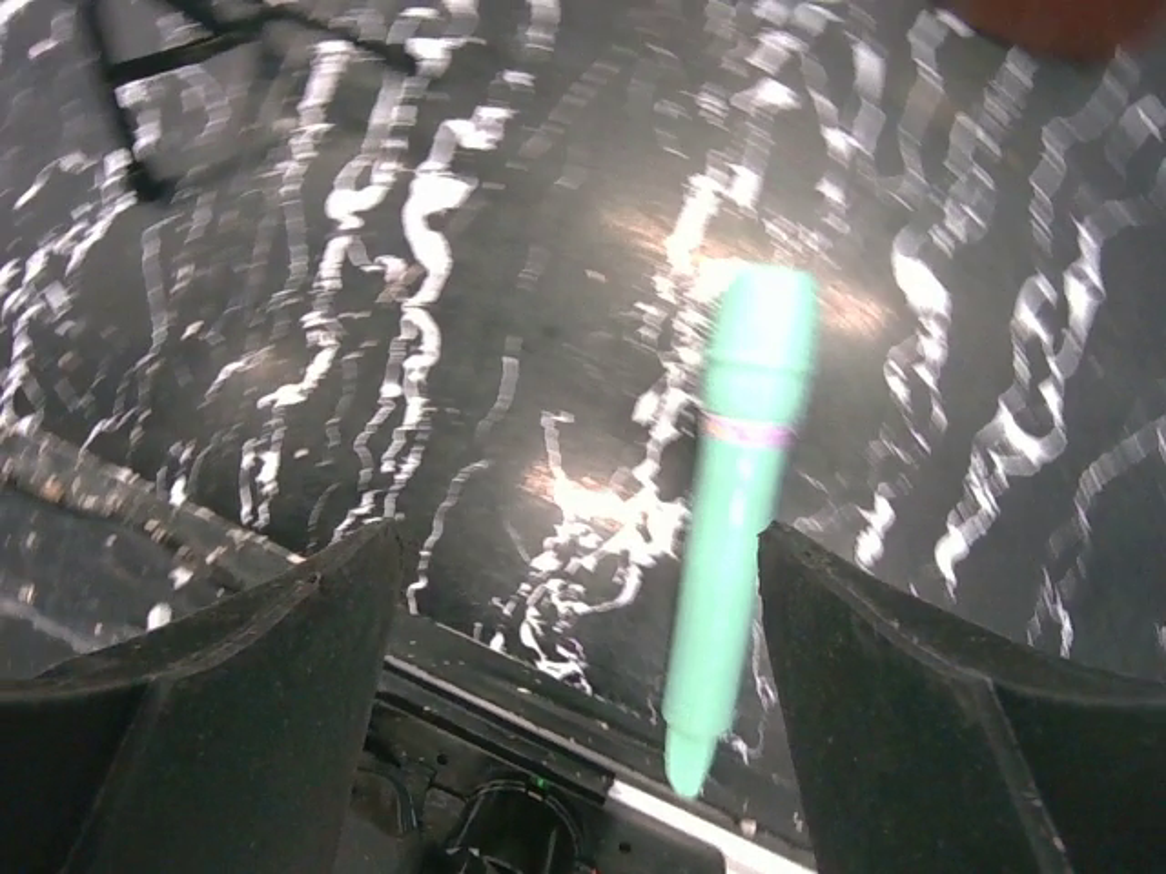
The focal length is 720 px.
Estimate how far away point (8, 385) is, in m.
0.39
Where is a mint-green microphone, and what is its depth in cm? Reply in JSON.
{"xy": [744, 492], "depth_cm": 29.6}
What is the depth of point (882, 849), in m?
0.09
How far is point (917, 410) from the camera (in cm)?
30.9
